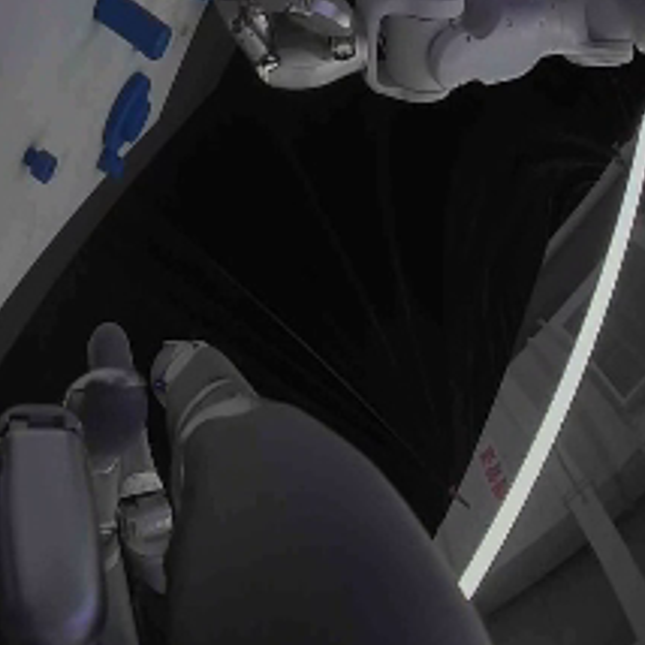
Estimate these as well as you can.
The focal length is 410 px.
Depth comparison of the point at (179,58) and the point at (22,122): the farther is the point at (179,58).
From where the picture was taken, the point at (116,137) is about 306 millimetres away.
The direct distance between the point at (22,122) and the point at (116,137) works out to 174 millimetres.
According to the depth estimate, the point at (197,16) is 376 millimetres from the camera.
